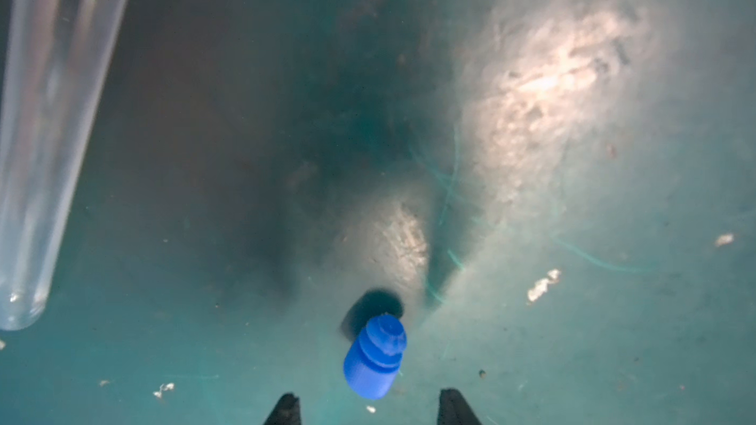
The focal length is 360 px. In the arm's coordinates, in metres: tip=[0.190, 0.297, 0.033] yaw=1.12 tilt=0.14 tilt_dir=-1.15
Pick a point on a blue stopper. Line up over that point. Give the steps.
Blue stopper: pixel (373, 359)
Spot straight below the gripper: (366, 384)
Gap right in the picture ~ 0.002 m
Gap up in the picture ~ 0.009 m
Picture right, in the arm's axes = (cos(yaw), sin(yaw)) = (cos(1.12), sin(1.12)) = (0.436, 0.900)
Picture up, in the arm's axes = (-sin(yaw), cos(yaw)) = (-0.900, 0.436)
Move = gap right * picture right + gap up * picture up = 0.002 * (0.436, 0.900) + 0.009 * (-0.900, 0.436) = (-0.007, 0.006) m
Target = tip + move = (0.190, 0.297) + (-0.007, 0.006) = (0.183, 0.303) m
Distance to move = sqrt((-0.007)**2 + 0.006**2) = 0.009 m
Lined up before the move (within 0.02 m)? 0.009 < 0.02, so yes
